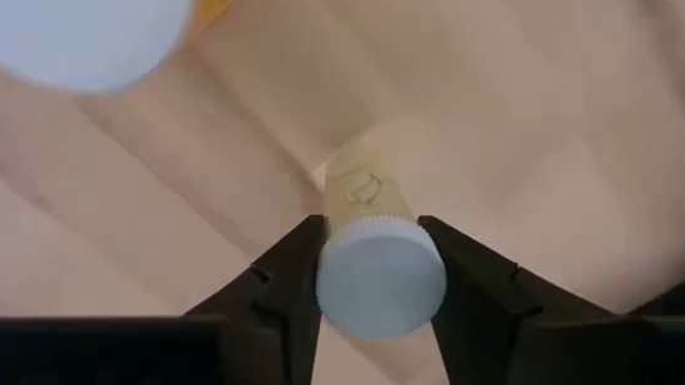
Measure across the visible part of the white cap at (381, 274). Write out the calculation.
Actual span: about 2.6 cm
Edge pixels: (381, 215), (381, 337)
Span in pixels = 337 - 215 = 122 px
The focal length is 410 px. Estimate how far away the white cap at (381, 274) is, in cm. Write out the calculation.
Depth = focal length * actual span / span in pixels = 410 * 2.6 / 122 = 8.7 cm
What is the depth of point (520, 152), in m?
0.156
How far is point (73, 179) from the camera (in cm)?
15.3
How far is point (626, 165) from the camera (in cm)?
16.0
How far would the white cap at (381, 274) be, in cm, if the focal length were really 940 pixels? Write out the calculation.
Depth = focal length * actual span / span in pixels = 940 * 2.6 / 122 = 20.0 cm
